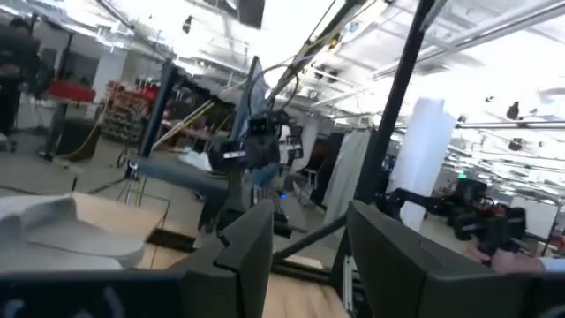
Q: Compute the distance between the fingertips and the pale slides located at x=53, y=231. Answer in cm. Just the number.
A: 42.4
